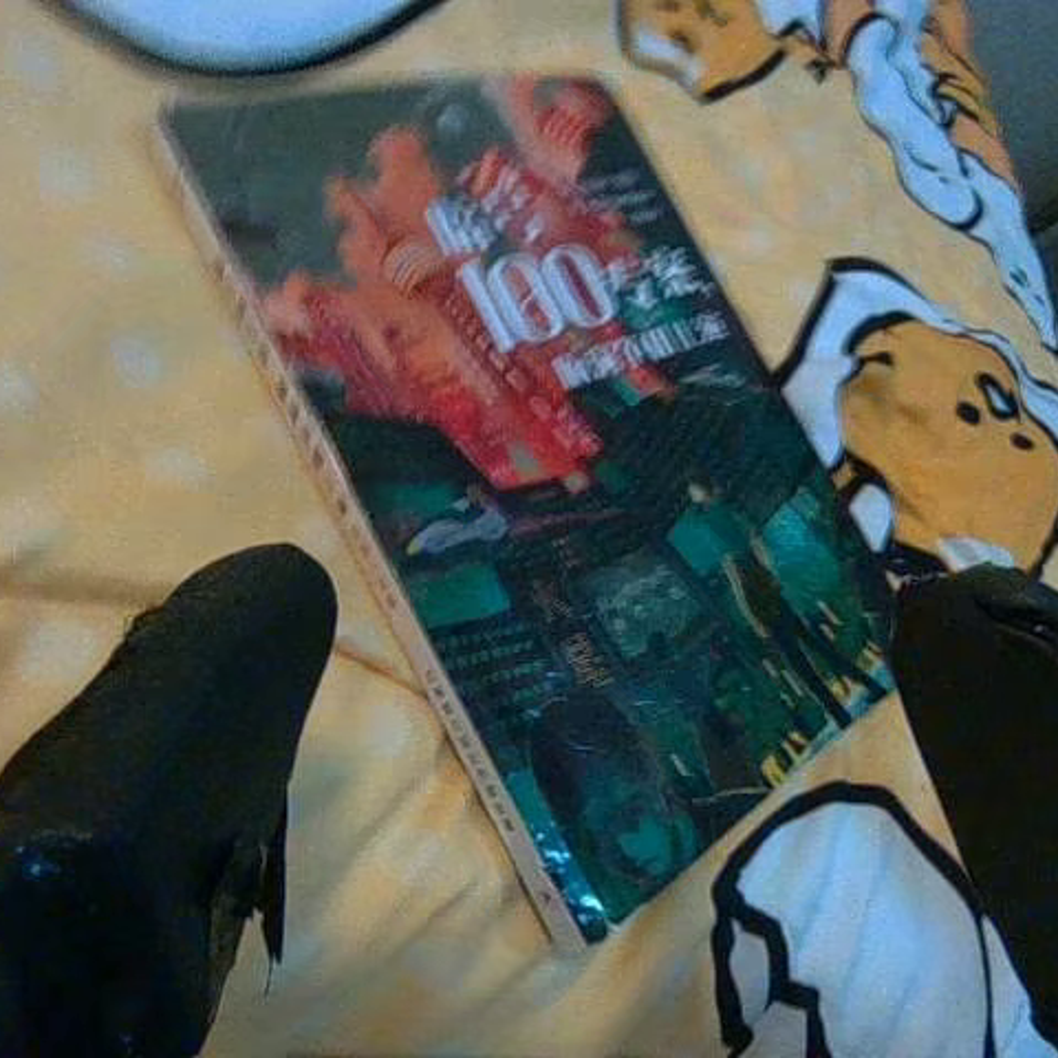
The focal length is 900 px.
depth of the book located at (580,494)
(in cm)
21.8
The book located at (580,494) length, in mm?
202
